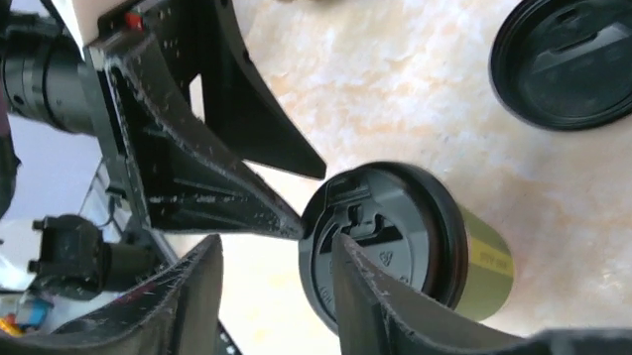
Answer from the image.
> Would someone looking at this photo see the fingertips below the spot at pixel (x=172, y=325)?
No.
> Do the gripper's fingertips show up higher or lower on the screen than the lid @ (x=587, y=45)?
Lower.
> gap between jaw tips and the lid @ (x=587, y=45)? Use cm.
About 22.6 cm.
